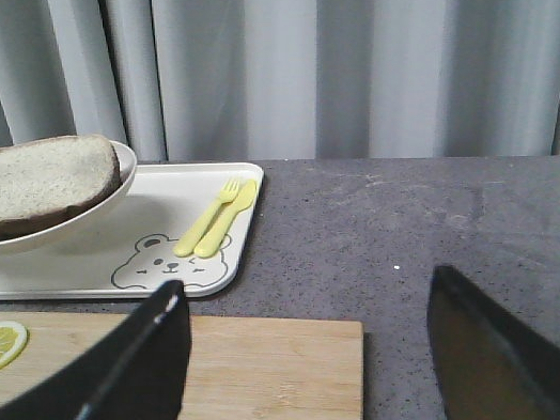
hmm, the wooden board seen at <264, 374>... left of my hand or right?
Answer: left
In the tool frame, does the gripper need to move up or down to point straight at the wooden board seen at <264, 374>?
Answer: down
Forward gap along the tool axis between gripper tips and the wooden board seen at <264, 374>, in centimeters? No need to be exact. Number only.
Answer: 21
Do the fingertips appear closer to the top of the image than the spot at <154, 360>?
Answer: yes
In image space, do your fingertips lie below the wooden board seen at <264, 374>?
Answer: no
